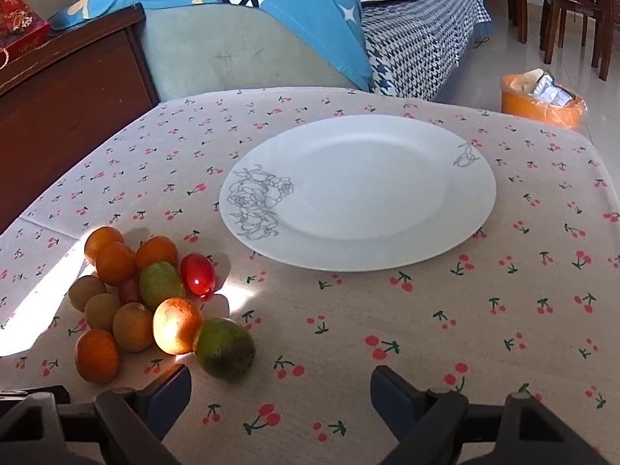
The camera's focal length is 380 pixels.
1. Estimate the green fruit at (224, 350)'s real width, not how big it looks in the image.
3.1 centimeters.
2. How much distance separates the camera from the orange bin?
55.7 centimeters.
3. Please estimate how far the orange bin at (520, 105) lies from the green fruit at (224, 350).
73.4 centimeters.
